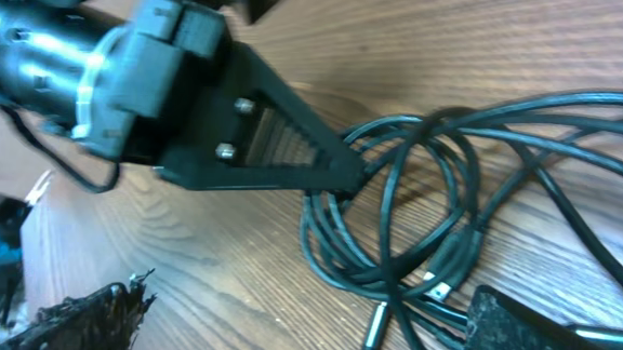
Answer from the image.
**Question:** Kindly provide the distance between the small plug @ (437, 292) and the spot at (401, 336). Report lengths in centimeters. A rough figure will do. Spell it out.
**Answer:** three centimetres

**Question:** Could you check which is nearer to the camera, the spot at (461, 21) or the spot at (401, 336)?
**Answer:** the spot at (401, 336)

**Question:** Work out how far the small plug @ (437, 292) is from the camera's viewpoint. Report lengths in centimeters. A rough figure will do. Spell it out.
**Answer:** sixteen centimetres

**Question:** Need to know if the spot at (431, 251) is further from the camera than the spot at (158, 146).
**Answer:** yes

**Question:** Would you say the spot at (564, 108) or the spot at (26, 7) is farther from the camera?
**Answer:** the spot at (564, 108)

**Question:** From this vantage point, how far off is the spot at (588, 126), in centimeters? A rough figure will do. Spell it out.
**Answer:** fifteen centimetres

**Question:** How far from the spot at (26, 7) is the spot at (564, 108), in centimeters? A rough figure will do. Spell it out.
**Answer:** twenty-four centimetres

